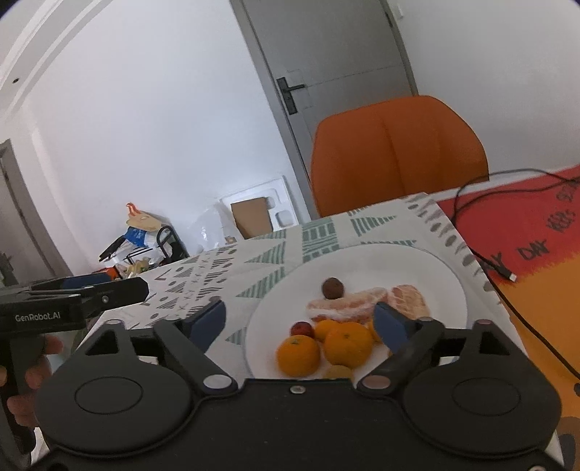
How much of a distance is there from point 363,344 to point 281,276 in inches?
7.59

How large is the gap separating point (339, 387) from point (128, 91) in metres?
2.098

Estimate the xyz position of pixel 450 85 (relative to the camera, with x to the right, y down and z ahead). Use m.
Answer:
(0.701, -0.709, 0.951)

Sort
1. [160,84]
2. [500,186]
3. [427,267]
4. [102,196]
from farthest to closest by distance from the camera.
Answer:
[102,196], [160,84], [500,186], [427,267]

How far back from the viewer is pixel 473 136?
0.551m

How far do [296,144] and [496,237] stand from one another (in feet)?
4.689

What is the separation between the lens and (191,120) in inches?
59.89

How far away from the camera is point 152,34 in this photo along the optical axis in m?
1.209

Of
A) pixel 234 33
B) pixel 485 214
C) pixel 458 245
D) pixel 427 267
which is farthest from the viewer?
pixel 234 33

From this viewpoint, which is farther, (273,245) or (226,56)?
(226,56)

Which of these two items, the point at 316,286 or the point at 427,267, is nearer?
the point at 427,267

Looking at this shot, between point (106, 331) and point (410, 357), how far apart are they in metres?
0.098

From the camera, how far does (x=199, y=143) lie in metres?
1.594

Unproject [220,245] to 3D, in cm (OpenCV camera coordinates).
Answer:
(-47.8, 3.2, 163.6)

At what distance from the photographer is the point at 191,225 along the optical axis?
6.164 feet

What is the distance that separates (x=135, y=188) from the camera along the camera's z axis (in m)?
1.760

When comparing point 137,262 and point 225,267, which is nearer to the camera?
point 225,267

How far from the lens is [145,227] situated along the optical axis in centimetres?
172.4

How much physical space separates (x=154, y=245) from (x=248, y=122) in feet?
3.419

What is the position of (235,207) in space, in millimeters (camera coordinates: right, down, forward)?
(-409, -211, 1744)

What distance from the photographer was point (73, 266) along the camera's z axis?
2.016 m

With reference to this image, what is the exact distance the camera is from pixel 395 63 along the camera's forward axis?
1.282m

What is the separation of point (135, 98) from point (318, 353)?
1.987 meters
